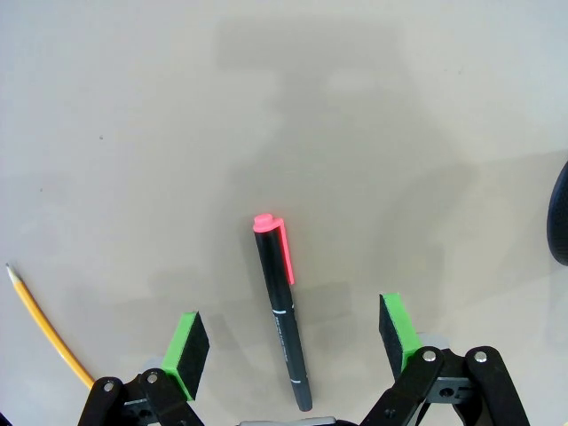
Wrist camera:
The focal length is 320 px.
Query: How far off is the point at 493,277 from whoever took this picture?
Result: 6.1 in
Query: How far off is the point at 74,268 from whoever took this picture?
Result: 6.4 in
Query: How far off is the point at 426,201 from whoever took this picture?
Result: 5.6 in
